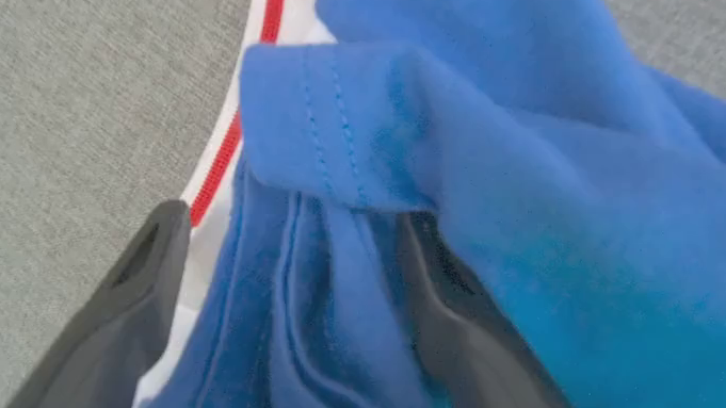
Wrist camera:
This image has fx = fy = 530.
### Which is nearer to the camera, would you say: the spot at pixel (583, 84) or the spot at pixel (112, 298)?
spot at pixel (112, 298)

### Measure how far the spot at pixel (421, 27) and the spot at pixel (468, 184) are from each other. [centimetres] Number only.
3.3

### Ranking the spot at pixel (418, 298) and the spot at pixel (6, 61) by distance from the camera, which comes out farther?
spot at pixel (6, 61)

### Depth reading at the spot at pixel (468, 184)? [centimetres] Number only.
9.0

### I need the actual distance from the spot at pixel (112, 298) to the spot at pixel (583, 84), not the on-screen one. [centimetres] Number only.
8.7

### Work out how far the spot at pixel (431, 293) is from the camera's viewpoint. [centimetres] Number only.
8.7

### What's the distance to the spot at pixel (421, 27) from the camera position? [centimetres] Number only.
10.2

